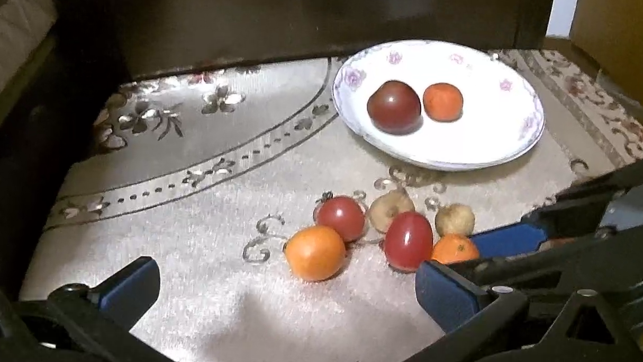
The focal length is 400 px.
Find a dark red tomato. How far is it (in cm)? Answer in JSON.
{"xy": [409, 238], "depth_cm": 21.6}
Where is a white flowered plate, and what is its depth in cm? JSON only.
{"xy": [500, 124], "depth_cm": 30.5}
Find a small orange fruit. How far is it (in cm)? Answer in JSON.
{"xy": [441, 99], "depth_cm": 30.4}
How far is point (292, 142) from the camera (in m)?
0.324
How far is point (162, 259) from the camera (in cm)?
24.4
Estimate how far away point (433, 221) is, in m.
0.255
